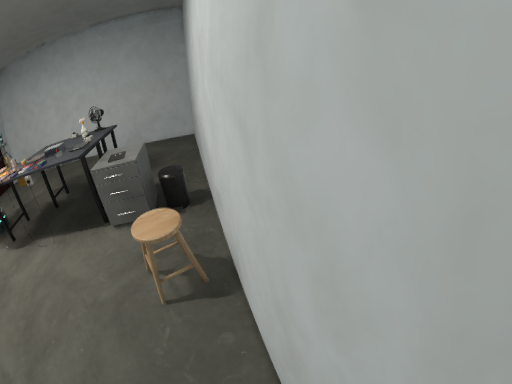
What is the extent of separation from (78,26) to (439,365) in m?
5.218

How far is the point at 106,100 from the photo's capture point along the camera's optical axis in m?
3.592

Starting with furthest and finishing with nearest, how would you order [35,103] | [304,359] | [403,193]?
[35,103] → [304,359] → [403,193]

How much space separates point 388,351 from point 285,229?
0.261m

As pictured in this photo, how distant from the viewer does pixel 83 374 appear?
67.5cm

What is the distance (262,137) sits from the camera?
41.1 centimetres

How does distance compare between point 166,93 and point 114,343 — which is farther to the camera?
point 166,93

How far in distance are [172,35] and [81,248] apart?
13.048 feet

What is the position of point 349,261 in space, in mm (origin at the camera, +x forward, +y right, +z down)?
(216, 97, 72)

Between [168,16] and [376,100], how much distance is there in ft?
15.876

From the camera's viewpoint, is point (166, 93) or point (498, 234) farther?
point (166, 93)

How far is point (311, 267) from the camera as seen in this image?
0.311 metres

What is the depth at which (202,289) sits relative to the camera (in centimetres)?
127.6

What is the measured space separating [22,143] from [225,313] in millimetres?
5781

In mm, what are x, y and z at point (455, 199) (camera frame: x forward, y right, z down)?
(96, 115, 4)

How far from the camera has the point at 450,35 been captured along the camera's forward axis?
69 millimetres

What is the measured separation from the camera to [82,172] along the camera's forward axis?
3.170 metres

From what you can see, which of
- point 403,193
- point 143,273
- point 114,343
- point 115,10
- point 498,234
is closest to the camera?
point 498,234

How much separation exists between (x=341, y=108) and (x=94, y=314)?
162.1 cm

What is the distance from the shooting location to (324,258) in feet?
0.882

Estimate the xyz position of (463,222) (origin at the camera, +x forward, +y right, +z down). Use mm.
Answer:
(91, 119, 17)

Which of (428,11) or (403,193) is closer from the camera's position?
(428,11)

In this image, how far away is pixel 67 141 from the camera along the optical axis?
2079 mm
